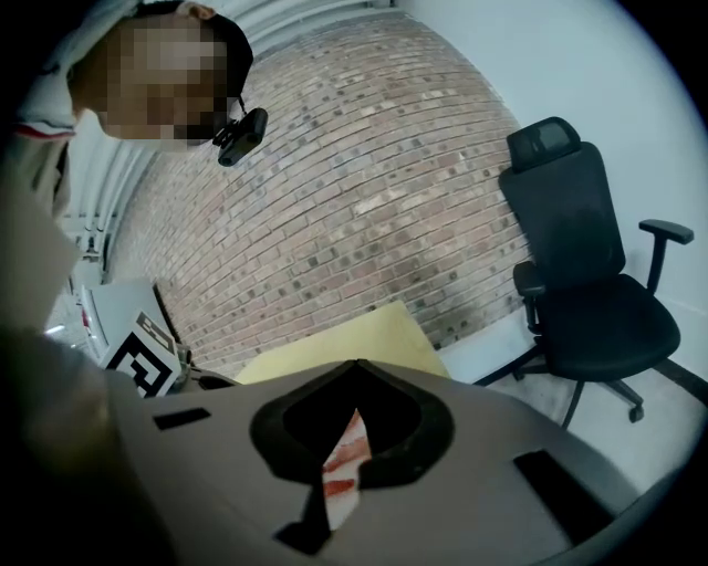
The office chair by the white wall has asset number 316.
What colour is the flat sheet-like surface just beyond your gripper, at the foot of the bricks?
It is pale yellow.
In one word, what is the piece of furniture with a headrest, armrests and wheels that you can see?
Chair
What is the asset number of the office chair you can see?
Asset number 316
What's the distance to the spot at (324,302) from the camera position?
around 73.5cm
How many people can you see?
You can see one person.
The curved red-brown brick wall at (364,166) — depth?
around 61.3cm
